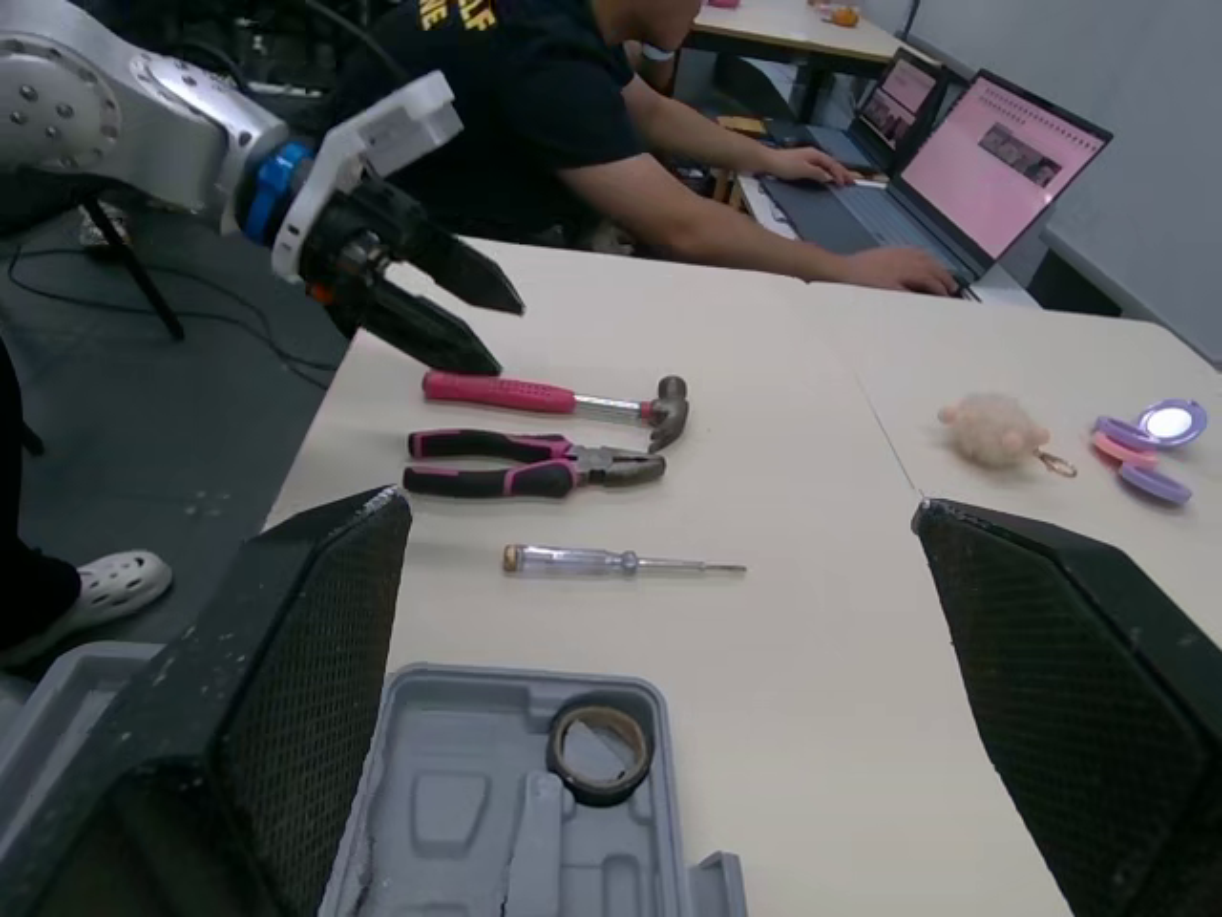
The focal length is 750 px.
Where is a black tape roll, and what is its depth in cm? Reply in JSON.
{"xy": [600, 793], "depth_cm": 28.2}
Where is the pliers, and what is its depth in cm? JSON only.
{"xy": [558, 467], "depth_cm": 42.9}
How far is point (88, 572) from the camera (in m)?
1.114
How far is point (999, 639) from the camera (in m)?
0.083
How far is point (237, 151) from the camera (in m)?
0.330
